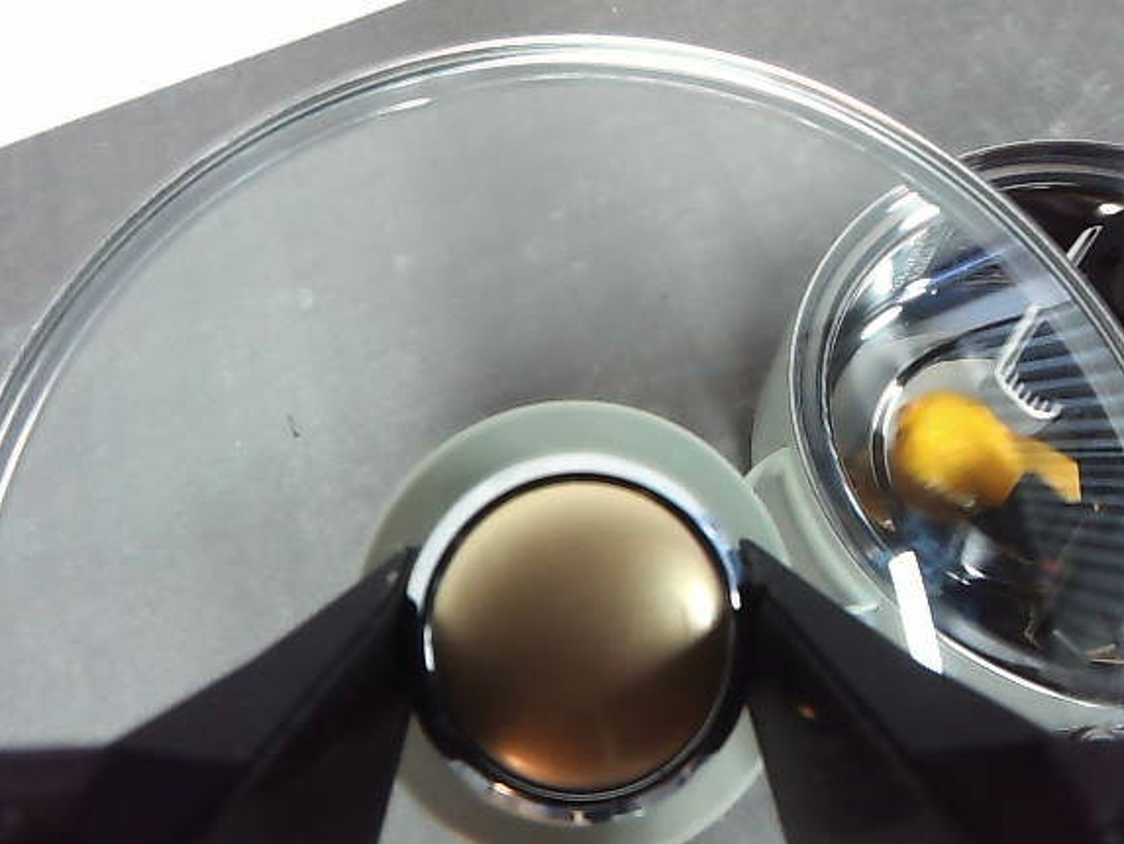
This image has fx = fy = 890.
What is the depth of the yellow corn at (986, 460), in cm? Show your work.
Real span ≈ 4.6 cm
Edge pixels: (976, 514), (996, 415)
Span in the image = √((996 - 976)² + (514 - 415)²) = 101 px
Distance from the camera = focal length · real span / span in the image = 890 · 4.6 / 101 = 40.5 cm
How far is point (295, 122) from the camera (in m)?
0.159
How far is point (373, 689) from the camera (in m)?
0.100
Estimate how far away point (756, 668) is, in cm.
11.3
